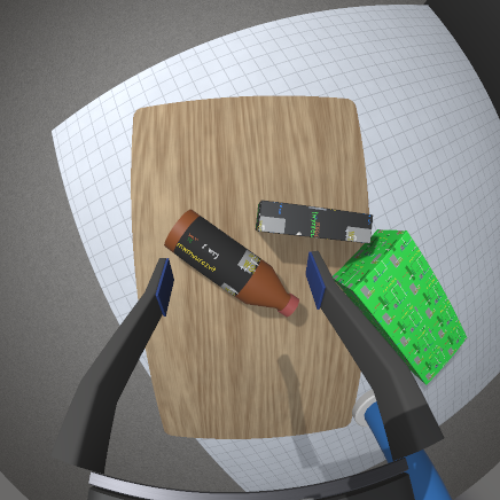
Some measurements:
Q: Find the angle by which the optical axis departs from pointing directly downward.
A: around 6°
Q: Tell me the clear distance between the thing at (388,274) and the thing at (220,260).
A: around 59 mm
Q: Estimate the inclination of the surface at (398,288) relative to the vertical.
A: around 90°
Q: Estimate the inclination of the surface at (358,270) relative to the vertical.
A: around 0°
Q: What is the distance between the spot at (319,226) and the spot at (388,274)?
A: around 108 mm
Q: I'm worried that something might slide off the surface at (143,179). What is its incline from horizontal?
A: around 0°
